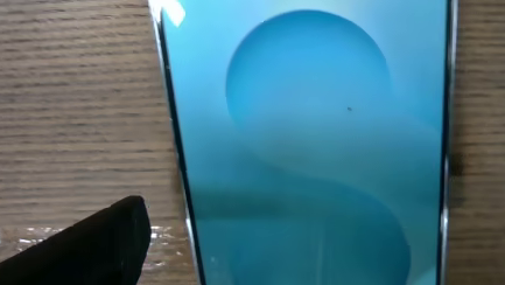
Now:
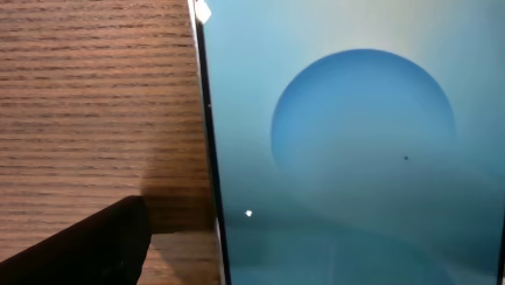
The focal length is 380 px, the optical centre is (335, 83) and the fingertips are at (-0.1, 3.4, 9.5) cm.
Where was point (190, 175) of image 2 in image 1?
[156, 138]
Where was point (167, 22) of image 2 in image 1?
out of view
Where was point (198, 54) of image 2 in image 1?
[156, 23]
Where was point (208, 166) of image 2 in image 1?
[171, 128]
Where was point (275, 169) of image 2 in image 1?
[232, 126]
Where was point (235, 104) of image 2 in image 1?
[192, 66]
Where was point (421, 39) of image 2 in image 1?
[353, 0]
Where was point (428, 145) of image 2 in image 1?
[367, 96]
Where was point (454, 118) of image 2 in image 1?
[389, 71]
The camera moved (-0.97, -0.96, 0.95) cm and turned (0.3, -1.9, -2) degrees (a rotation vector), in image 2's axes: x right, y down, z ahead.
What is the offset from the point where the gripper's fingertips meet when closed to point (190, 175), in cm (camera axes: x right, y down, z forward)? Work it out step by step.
Same point in image 1: (156, 138)
Lens distortion: small
With the camera's turn undone = (156, 138) rotated by (-0.3, 1.9, 2) degrees = (169, 133)
Disparity in y = 133 - 175 = -42 px
Pixels from centre = 133 - 83 = 50 px
Depth = (focal length * move down - pixels from centre * move ahead) / disparity = (380 * (-0.96) - 50 * 0.95) / (-42) = (-364.8 - 47.5) / (-42) = -412.3 / (-42) = 9.8 cm
Right of the camera = (x - centre x) * depth / focal length = (190 - 335) * 9.8 / 380 = -3.7 cm
Down from the camera = (y - centre y) * depth / focal length = (175 - 83) * 9.8 / 380 = 2.4 cm
Offset = (right, down, depth) - fingertips = (-3.7, 2.4, 9.8) - (-0.1, 3.4, 9.5) = (-3.6, -1.0, 0.3) cm
Between the fingers? maybe
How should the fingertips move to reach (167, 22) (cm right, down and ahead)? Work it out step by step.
Same point in image 1: out of view, so can't triangulate
Depth by eye ≈ 8.7 cm
Right of the camera = (x - centre x) * depth / focal length = (167 - 335) * 8.7 / 380 = -3.8 cm
Down from the camera = (y - centre y) * depth / focal length = (22 - 83) * 8.7 / 380 = -1.4 cm
Offset = (right, down, depth) - fingertips = (-3.8, -1.4, 8.7) - (-0.1, 3.4, 9.5) = (-3.7, -4.8, -0.8) cm
Between the fingers? no
